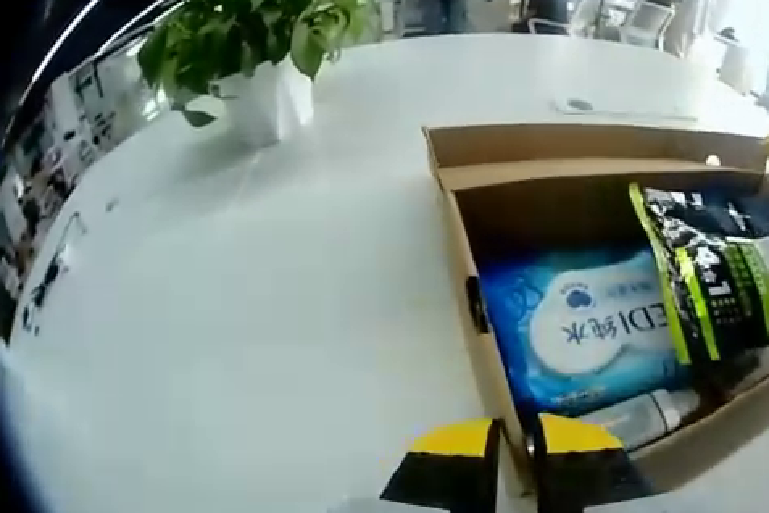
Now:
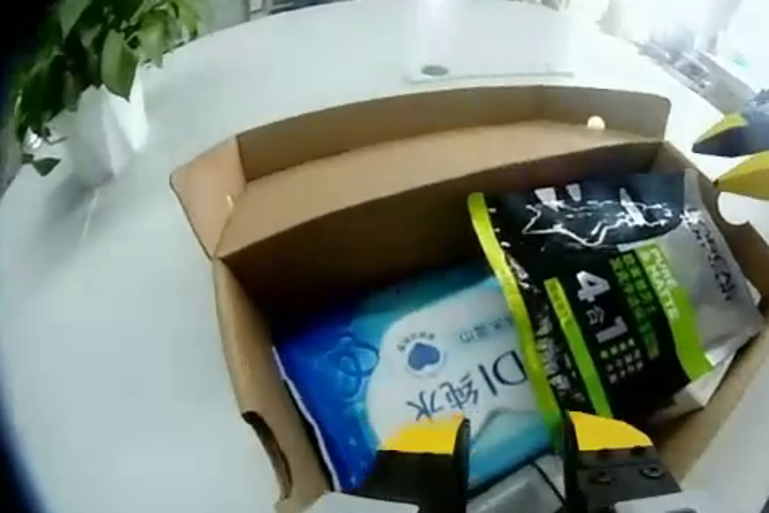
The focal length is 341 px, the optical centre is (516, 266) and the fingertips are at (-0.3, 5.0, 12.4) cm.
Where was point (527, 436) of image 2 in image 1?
[648, 369]
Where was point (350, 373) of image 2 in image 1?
[518, 305]
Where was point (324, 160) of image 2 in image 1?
[500, 160]
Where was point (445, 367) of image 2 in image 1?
[594, 308]
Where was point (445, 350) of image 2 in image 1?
[595, 298]
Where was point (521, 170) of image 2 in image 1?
[662, 176]
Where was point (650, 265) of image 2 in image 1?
[748, 255]
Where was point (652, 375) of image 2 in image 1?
[744, 329]
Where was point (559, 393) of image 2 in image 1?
[683, 322]
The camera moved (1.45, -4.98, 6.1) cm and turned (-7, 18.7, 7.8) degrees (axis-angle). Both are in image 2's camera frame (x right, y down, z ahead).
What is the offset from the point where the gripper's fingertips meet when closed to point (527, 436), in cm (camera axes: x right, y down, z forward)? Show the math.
Same point in image 1: (648, 369)
Lens distortion: large, but it mostly cancels out here
With the camera's turn undone = (648, 369) rotated by (7, -18.7, -7.8) degrees = (538, 309)
Parallax in y = 309 - 436 = -127 px
Pixels from centre = 309 - 266 = 43 px
Depth = (focal length × move down - pixels from centre × move ahead) / parallax = (341 × (-4.98) - 43 × 6.1) / (-127) = (-1698.18 - 262.3) / (-127) = -1960.48 / (-127) = 15.4 cm
Right of the camera ≈ 0.5 cm
Down from the camera ≈ 8.4 cm
Offset = (right, down, depth) - fingertips = (0.5, 8.4, 15.4) - (-0.3, 5.0, 12.4) = (0.8, 3.4, 3.0) cm
Between the fingers? no
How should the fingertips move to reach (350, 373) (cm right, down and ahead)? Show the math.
Same point in image 1: (518, 305)
Lens distortion: too large to triangulate
Depth ≈ 14.2 cm
Right of the camera ≈ -7.9 cm
Down from the camera ≈ 5.0 cm
Offset = (right, down, depth) - fingertips = (-7.9, 5.0, 14.2) - (-0.3, 5.0, 12.4) = (-7.6, 0.0, 1.8) cm
Between the fingers? no
